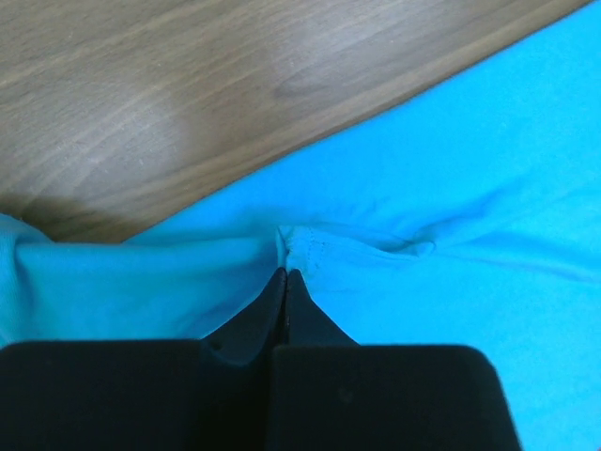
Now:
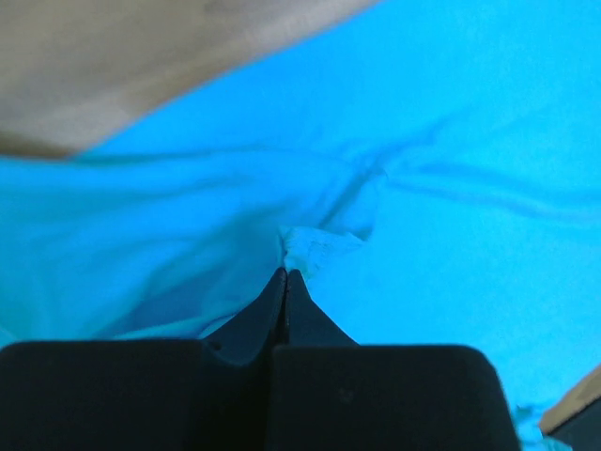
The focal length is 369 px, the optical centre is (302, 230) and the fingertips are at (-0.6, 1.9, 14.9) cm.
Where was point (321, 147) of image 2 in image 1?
[369, 221]
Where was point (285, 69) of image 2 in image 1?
[347, 148]
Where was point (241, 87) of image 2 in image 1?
[304, 166]
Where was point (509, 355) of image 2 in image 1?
[543, 412]
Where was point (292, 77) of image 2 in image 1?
[353, 155]
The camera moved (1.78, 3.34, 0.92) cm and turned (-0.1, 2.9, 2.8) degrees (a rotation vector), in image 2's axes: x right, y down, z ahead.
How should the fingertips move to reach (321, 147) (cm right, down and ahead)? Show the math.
Match in image 1: (369, 221)
Lens distortion: small
With the camera's turn undone = (369, 221) rotated by (0.1, -2.9, -2.8) degrees = (349, 218)
Shift in y = 218 - 147 = 71 px
Pixels from centre = 218 - 230 = -12 px
Depth = (focal length * move down - pixels from centre * move ahead) / shift = (369 * 3.34 - (-12) * 0.92) / 71 = (1232.46 - (-11.04)) / 71 = 1243.5 / 71 = 17.5 cm
Right of the camera = (x - centre x) * depth / focal length = (321 - 302) * 17.5 / 369 = 0.9 cm
Down from the camera = (y - centre y) * depth / focal length = (147 - 230) * 17.5 / 369 = -3.9 cm
Offset = (right, down, depth) - fingertips = (0.9, -3.9, 17.5) - (-0.6, 1.9, 14.9) = (1.5, -5.8, 2.6) cm
Between the fingers? no
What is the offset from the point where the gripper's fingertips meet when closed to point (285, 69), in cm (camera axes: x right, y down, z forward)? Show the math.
Match in image 1: (347, 148)
Lens distortion: small
With the camera's turn undone = (347, 148) rotated by (0.1, -2.9, -2.8) degrees = (324, 146)
Shift in y = 146 - 69 = 77 px
Pixels from centre = 146 - 230 = -84 px
Depth = (focal length * move down - pixels from centre * move ahead) / shift = (369 * 3.34 - (-84) * 0.92) / 77 = (1232.46 - (-77.28)) / 77 = 1309.74 / 77 = 17.0 cm
Right of the camera = (x - centre x) * depth / focal length = (285 - 302) * 17.0 / 369 = -0.8 cm
Down from the camera = (y - centre y) * depth / focal length = (69 - 230) * 17.0 / 369 = -7.4 cm
Offset = (right, down, depth) - fingertips = (-0.8, -7.4, 17.0) - (-0.6, 1.9, 14.9) = (-0.2, -9.3, 2.1) cm
Between the fingers? no
